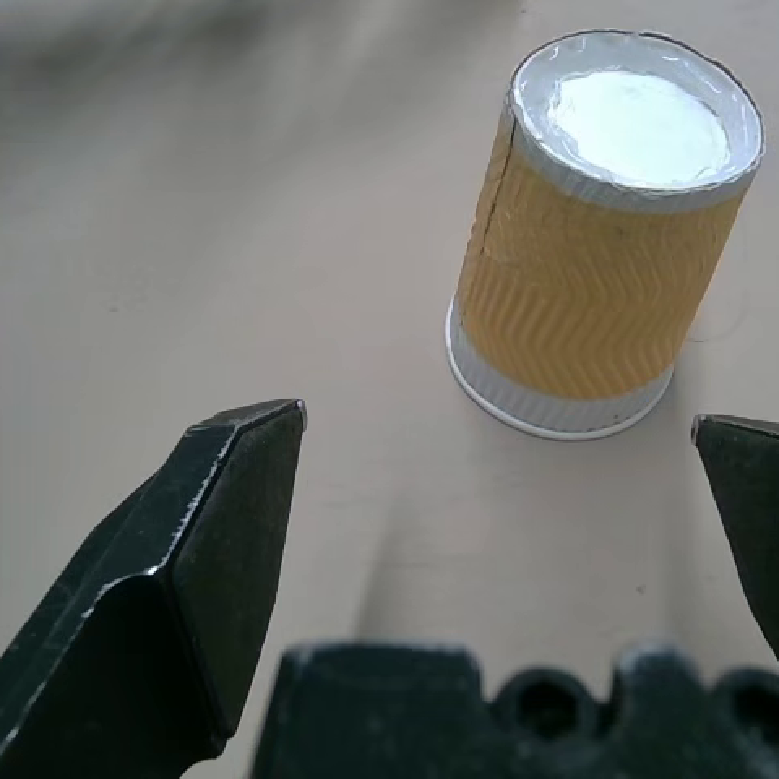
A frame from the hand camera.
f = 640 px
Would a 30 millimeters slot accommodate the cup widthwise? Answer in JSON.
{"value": false}
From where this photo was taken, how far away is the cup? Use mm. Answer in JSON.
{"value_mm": 141}
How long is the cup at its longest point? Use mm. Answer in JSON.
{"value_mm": 100}
